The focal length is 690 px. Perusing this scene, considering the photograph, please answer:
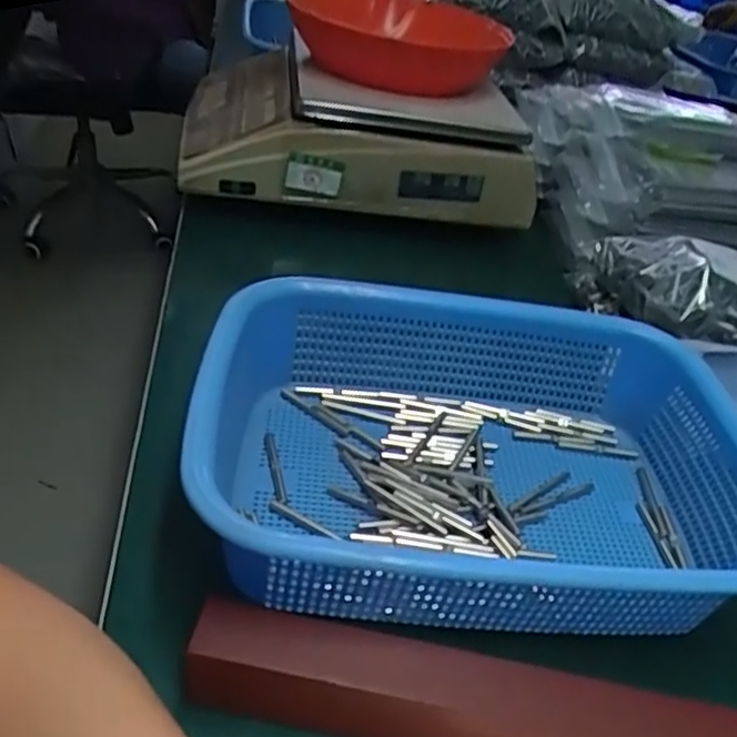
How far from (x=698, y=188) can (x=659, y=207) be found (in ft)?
0.149

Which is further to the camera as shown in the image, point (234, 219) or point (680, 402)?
point (234, 219)

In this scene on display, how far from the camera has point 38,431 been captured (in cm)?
146.0

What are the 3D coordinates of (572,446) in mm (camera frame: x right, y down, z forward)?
(130, 50, 436)

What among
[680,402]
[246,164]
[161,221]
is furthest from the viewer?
[161,221]

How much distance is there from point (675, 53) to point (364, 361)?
723 mm

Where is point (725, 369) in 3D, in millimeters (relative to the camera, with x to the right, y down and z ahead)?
(260, 0, 496)

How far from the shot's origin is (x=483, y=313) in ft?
1.412

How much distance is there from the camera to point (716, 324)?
19.86 inches

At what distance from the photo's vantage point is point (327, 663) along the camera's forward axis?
258 millimetres

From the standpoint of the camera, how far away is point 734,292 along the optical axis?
49.7 centimetres

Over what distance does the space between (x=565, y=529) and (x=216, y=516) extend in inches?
8.28

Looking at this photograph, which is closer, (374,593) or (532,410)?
(374,593)

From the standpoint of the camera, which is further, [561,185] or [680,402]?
[561,185]

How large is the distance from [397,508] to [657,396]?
0.631ft

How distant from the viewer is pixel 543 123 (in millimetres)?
682

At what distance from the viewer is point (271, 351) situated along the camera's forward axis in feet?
1.387

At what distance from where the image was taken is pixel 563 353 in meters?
0.443

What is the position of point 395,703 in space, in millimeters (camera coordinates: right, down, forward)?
(10, 126, 256)

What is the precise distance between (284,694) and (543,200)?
571 mm

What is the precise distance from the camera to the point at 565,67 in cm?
86.7

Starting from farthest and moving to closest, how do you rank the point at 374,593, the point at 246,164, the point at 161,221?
the point at 161,221, the point at 246,164, the point at 374,593

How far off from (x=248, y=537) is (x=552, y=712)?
13.8 cm
